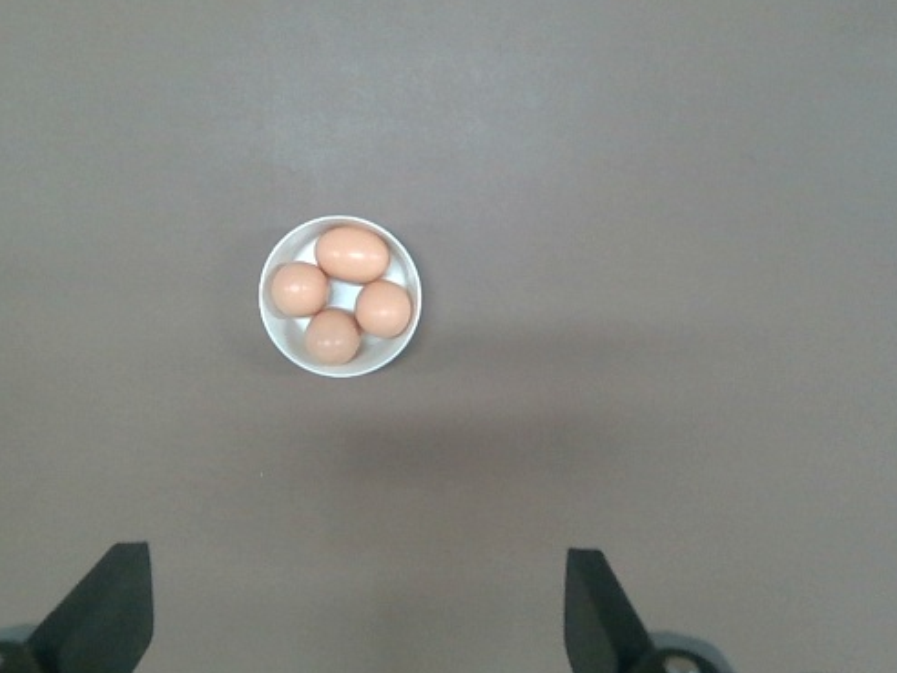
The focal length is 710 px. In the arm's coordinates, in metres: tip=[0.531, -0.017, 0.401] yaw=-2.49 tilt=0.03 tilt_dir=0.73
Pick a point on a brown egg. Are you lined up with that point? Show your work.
Brown egg: at (330, 332)
Spot straight below the gripper: (404, 331)
Offset right in the image ~ -0.053 m
Offset up in the image ~ -0.001 m
Image right, in the arm's axes = (cos(yaw), sin(yaw)) = (cos(-2.49), sin(-2.49)) = (-0.795, -0.606)
Image up, in the arm's axes = (-sin(yaw), cos(yaw)) = (0.606, -0.795)
Move = offset right * image right + offset up * image up = -0.053 * (-0.795, -0.606) + (-0.001) * (0.606, -0.795) = (0.042, 0.033) m
Goal = tip + move = (0.531, -0.017) + (0.042, 0.033) = (0.573, 0.016) m
Distance to move = sqrt(0.042**2 + 0.033**2) = 0.053 m
Lined up (within 0.02 m)? 0.053 >= 0.02, so no
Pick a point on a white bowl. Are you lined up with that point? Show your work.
White bowl: at (294, 248)
Spot straight below the gripper: (404, 331)
Offset right in the image ~ -0.082 m
Offset up in the image ~ 0.060 m
Image right, in the arm's axes = (cos(yaw), sin(yaw)) = (cos(-2.49), sin(-2.49)) = (-0.795, -0.606)
Image up, in the arm's axes = (-sin(yaw), cos(yaw)) = (0.606, -0.795)
Move = offset right * image right + offset up * image up = -0.082 * (-0.795, -0.606) + 0.060 * (0.606, -0.795) = (0.102, 0.002) m
Goal = tip + move = (0.531, -0.017) + (0.102, 0.002) = (0.633, -0.015) m
Distance to move = sqrt(0.102**2 + 0.002**2) = 0.102 m
Lined up (within 0.02 m)? 0.102 >= 0.02, so no
